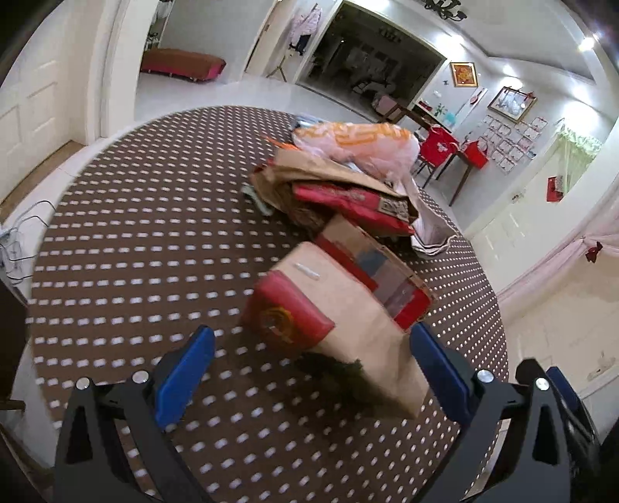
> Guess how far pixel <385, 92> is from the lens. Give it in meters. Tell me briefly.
The estimated depth of pixel <385, 92> from the camera is 4.076 m.
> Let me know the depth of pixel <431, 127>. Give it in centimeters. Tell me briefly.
From the lens, pixel <431, 127> is about 218.5 cm away.
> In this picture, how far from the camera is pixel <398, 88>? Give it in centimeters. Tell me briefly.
In this image, the depth of pixel <398, 88> is roughly 388.3 cm.
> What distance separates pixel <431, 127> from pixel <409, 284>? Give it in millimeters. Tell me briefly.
The actual distance between pixel <431, 127> and pixel <409, 284> is close to 2862 mm.
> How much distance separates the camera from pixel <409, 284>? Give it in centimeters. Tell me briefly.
The depth of pixel <409, 284> is 15.2 cm.
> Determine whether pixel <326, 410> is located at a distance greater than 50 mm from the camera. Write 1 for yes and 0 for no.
1
